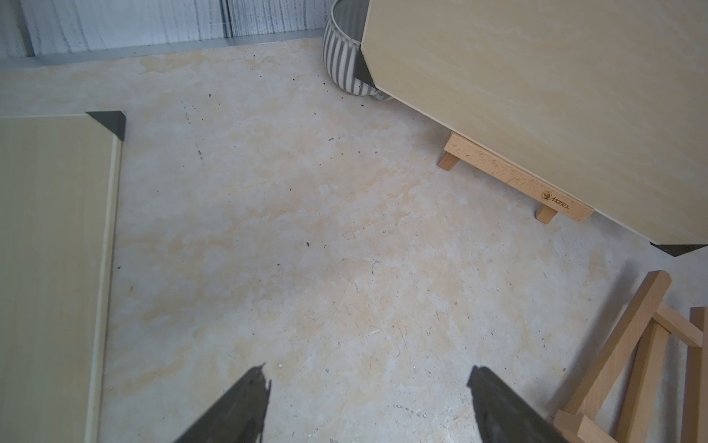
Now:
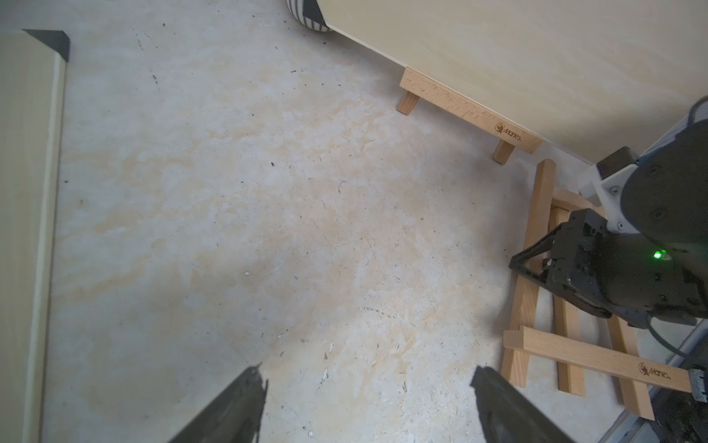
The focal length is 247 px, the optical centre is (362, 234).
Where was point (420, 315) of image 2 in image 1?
[450, 415]
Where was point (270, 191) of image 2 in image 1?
[304, 274]
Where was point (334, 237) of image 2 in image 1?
[366, 325]
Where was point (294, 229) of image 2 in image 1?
[326, 316]
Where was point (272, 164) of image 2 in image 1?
[307, 244]
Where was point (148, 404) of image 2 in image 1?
out of view
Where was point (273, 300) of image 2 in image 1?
[305, 396]
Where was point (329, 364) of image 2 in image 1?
out of view
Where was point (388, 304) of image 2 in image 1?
[418, 401]
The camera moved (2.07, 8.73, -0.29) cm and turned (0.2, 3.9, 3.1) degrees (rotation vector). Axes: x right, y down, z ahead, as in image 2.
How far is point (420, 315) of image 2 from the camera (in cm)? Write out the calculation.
In image 1: (450, 415)
Lens distortion: small, but non-square pixels can throw off triangulation
Estimated depth ≈ 25.5 cm
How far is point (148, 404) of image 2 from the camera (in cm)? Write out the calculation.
In image 1: out of view, so can't triangulate
Estimated depth ≈ 18.3 cm
